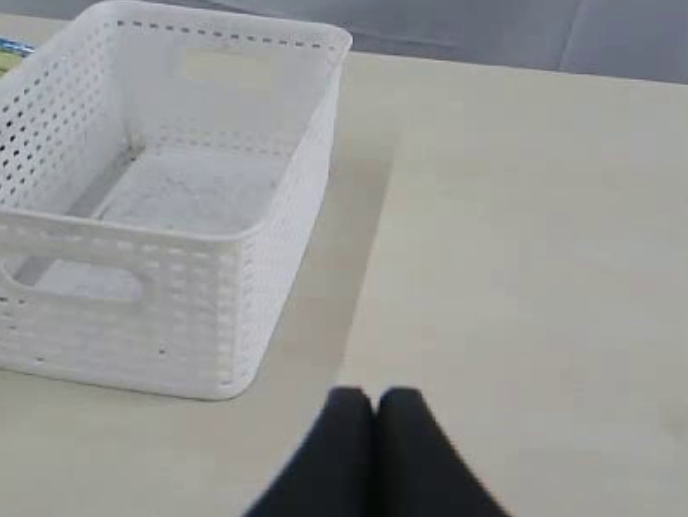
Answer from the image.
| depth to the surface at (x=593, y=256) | 18.2 inches |
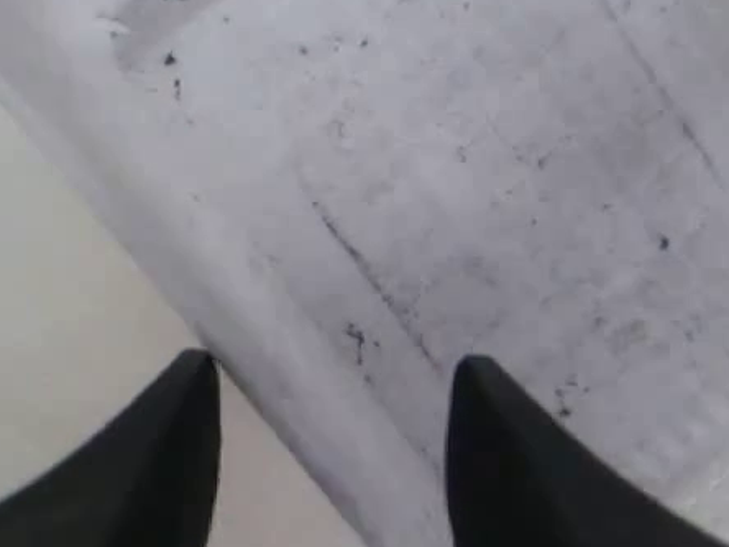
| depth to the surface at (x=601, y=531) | 3.0 inches |
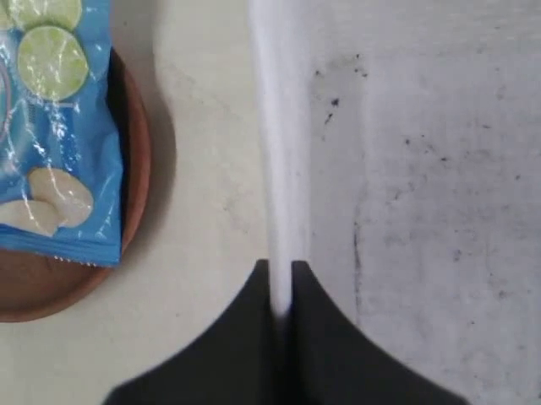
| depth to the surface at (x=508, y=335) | 6.0 inches |
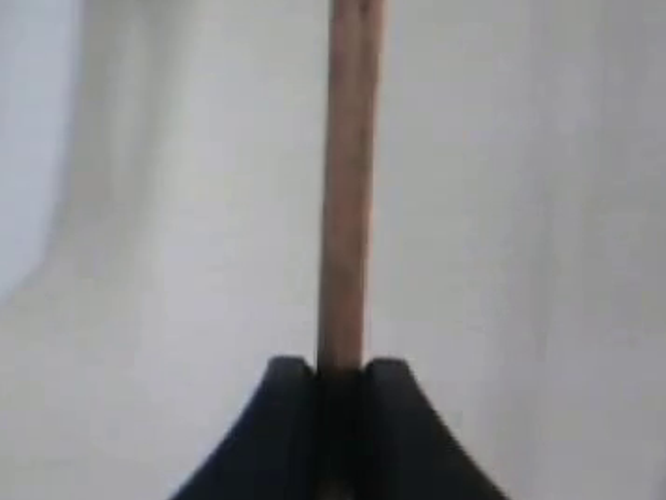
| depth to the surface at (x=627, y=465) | 11.4 inches |
